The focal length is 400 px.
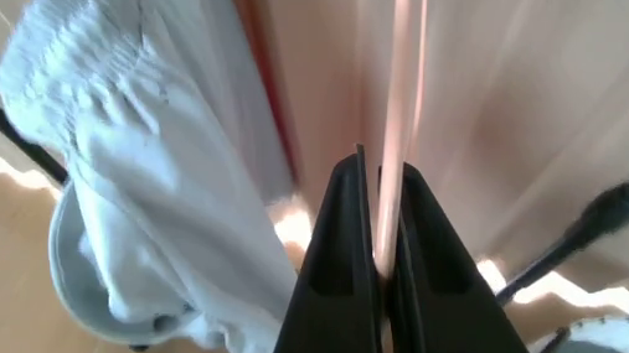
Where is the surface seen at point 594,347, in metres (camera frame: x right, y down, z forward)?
(0.487, 0.298, 0.652)

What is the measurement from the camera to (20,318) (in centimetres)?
100.5

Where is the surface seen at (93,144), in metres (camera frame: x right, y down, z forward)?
(-0.149, -0.022, 0.286)

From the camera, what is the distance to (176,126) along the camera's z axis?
0.30 metres

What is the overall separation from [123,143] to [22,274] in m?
1.00

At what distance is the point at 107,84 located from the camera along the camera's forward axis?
11.36 inches

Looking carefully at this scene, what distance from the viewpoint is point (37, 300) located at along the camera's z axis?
3.354ft

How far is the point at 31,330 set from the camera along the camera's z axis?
3.255 feet

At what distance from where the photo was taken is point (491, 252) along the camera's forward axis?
0.87m

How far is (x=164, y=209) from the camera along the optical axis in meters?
0.30

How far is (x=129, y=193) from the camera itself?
0.29 metres

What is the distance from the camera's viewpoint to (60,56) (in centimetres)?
28.0

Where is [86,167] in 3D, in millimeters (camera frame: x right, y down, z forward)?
(-152, -6, 282)
